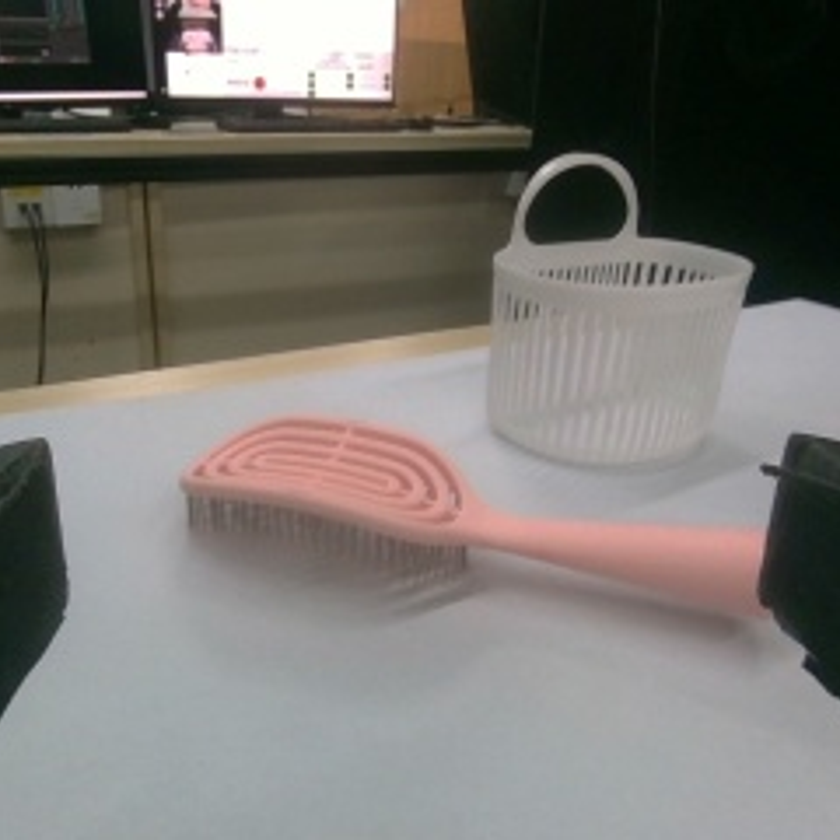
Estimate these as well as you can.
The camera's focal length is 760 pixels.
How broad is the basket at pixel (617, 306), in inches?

4.5 in

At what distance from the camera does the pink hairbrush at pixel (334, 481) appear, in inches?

11.6 in

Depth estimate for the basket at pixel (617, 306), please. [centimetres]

33.7 cm

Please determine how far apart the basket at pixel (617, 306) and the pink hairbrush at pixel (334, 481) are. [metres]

0.152 m

